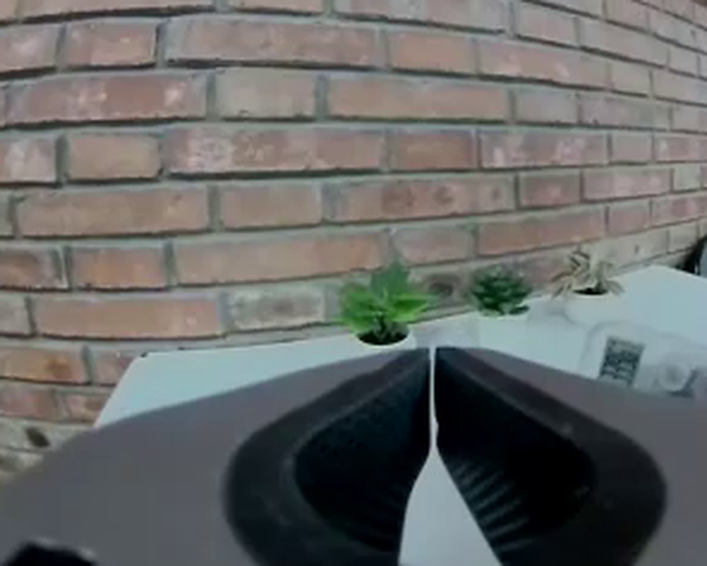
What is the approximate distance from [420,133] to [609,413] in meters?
0.362

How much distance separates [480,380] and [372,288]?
25.1 cm

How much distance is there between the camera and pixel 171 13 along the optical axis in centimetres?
29.1

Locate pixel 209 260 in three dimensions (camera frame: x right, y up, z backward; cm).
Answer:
(-15.1, 1.9, -38.4)

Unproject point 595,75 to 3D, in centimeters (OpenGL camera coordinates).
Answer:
(34.3, 28.2, -38.1)

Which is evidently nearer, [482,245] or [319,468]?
[319,468]

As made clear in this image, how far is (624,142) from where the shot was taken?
425mm

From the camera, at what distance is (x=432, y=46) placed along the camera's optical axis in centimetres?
33.9

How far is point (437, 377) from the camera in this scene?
0.365 feet

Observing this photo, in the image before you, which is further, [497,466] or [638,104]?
[638,104]

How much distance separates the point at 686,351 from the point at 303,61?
1.307ft

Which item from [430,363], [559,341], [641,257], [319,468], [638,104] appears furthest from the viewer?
[641,257]

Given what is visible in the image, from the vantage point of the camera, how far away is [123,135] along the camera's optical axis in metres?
0.327

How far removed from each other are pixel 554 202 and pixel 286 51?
0.390m

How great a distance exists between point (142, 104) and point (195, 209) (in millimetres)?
120

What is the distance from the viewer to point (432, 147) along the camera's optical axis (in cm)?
38.1

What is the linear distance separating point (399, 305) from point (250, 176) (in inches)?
7.75

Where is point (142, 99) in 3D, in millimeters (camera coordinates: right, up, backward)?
(-221, 168, -318)

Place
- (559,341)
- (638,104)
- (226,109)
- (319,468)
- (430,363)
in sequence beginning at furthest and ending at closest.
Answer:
(638,104) > (559,341) > (226,109) > (430,363) > (319,468)

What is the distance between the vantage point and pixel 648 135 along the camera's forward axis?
0.430 meters

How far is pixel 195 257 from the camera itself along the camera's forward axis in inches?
15.01

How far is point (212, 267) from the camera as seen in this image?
38.7 cm

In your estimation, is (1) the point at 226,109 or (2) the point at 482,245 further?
(2) the point at 482,245
